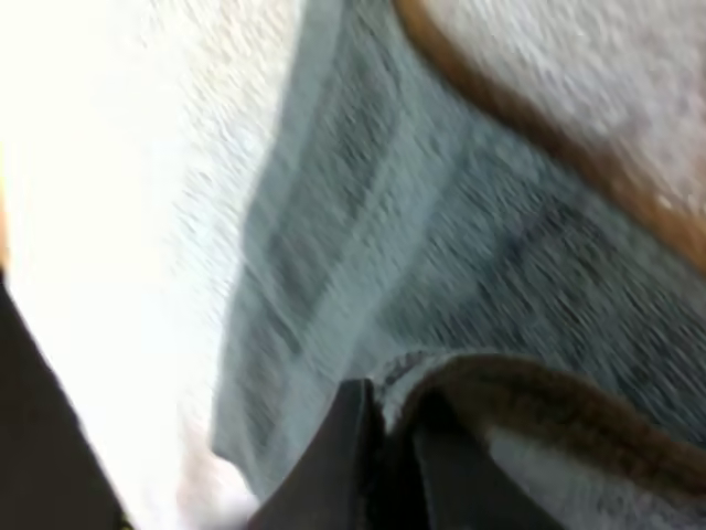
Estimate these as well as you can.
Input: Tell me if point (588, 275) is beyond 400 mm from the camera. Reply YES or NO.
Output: NO.
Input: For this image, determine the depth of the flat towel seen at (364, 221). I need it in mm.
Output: 231 mm.
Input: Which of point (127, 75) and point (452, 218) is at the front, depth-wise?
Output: Point (452, 218).
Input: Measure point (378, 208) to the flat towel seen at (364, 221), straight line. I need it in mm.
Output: 10 mm.
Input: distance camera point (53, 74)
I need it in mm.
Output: 395 mm.
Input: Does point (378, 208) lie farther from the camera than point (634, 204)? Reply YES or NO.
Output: YES.
